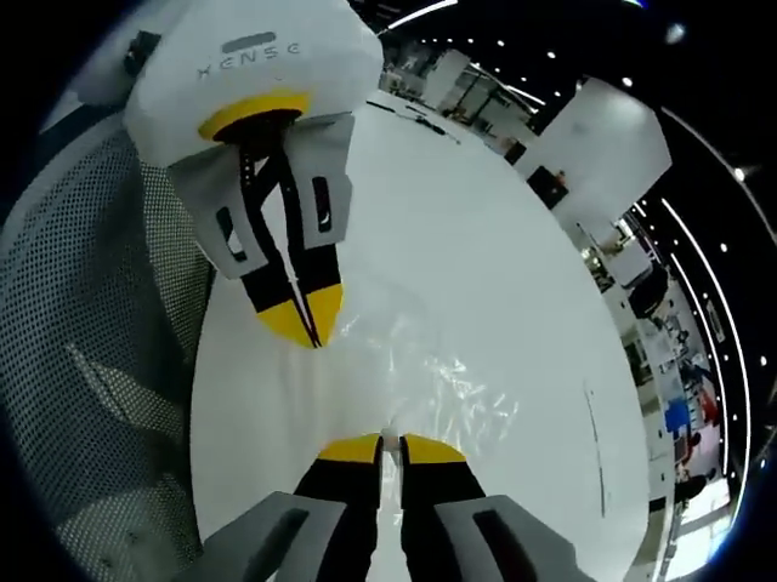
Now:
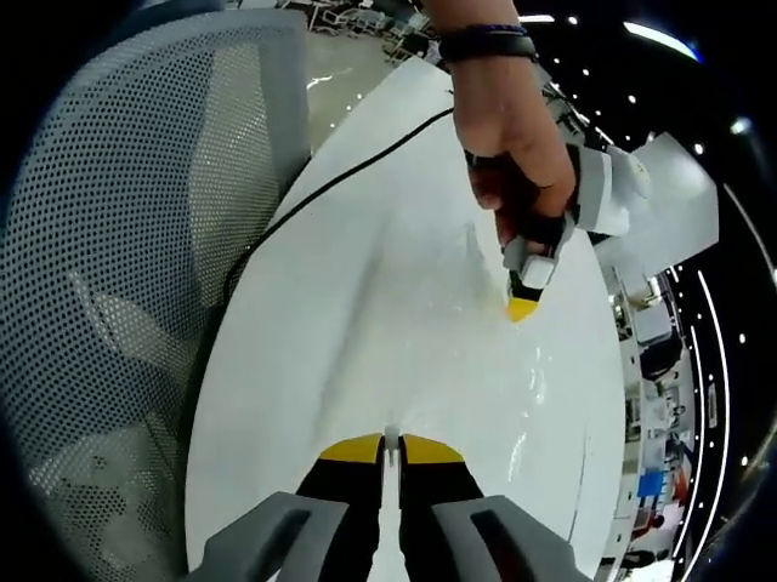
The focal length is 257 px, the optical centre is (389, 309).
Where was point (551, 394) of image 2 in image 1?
[535, 361]
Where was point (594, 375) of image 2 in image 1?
[580, 331]
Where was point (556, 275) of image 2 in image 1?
[514, 248]
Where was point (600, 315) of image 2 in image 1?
[574, 273]
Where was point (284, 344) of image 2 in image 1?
[254, 375]
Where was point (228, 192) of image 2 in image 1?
[181, 256]
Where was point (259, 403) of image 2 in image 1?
[244, 429]
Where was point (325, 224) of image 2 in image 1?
hidden
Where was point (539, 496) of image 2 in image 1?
[552, 462]
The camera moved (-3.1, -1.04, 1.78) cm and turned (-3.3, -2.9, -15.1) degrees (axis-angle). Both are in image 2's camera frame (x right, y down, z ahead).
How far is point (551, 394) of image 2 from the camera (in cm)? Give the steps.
Match in image 1: (535, 361)
Lens distortion: too large to triangulate
Estimated depth ≈ 30.4 cm
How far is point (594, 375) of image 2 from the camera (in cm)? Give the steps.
Match in image 1: (580, 331)
Lens distortion: too large to triangulate
Estimated depth ≈ 44.4 cm
